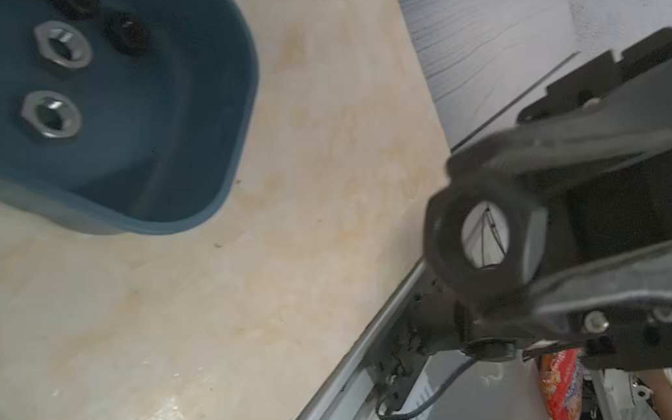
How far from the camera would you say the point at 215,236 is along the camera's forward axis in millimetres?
340

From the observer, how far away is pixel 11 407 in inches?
9.54

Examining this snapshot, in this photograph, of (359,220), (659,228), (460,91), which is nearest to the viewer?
(659,228)

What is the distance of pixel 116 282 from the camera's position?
0.288 meters

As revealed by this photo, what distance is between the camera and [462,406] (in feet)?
1.790

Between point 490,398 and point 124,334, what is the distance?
20.63 inches

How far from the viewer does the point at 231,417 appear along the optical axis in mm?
318

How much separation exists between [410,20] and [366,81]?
229mm

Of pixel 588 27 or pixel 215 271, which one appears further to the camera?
pixel 588 27

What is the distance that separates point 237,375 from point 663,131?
1.000 feet

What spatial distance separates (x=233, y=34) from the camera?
31.3 centimetres

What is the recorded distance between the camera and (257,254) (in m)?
0.364

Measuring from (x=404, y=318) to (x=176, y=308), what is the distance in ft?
0.812

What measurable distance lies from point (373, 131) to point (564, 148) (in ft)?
1.439

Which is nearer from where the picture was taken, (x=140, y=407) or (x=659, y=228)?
(x=659, y=228)

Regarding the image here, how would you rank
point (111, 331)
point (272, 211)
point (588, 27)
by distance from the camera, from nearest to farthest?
1. point (111, 331)
2. point (272, 211)
3. point (588, 27)

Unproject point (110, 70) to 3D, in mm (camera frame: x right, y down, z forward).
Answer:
(-130, -77, 311)

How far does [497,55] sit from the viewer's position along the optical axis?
2.132 feet

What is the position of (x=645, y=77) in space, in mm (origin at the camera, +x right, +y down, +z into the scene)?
(79, -32, 101)

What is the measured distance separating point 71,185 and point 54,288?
0.053 m

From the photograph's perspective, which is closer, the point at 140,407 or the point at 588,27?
the point at 140,407

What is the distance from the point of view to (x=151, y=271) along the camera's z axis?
0.304 meters

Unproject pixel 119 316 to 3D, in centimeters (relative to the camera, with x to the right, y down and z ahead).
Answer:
(-12.1, 6.0, 28.5)
